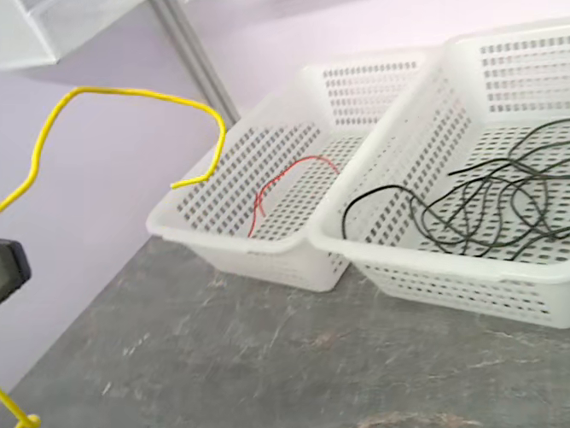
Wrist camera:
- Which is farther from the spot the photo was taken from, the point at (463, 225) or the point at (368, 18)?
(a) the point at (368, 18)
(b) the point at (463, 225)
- a
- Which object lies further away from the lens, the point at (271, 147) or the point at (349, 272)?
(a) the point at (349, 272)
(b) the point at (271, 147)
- b
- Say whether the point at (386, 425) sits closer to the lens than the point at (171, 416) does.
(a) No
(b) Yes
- b
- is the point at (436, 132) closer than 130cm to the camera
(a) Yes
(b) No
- a
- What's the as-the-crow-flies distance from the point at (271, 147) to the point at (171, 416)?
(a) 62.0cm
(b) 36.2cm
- b
